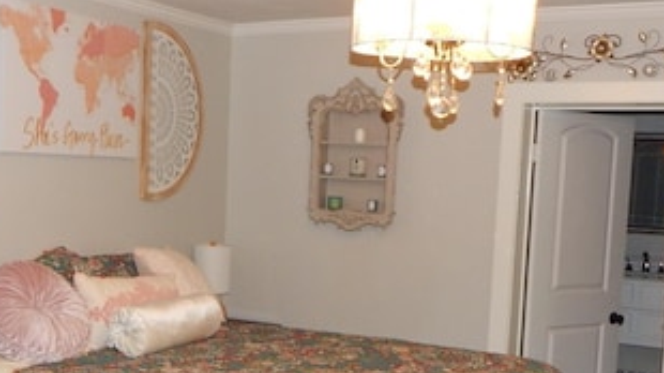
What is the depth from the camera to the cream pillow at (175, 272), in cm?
424.6
